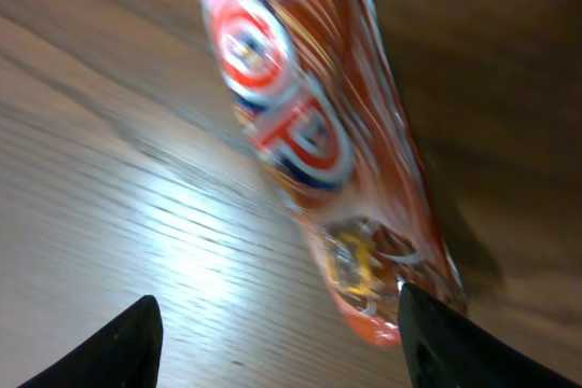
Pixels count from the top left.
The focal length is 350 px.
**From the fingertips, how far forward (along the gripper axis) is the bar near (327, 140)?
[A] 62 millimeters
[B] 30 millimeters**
B

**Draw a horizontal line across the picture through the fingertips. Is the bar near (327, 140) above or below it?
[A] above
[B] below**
A

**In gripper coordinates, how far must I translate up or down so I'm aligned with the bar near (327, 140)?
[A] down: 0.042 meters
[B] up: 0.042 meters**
B

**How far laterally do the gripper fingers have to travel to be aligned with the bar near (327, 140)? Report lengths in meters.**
Right: 0.017 meters.

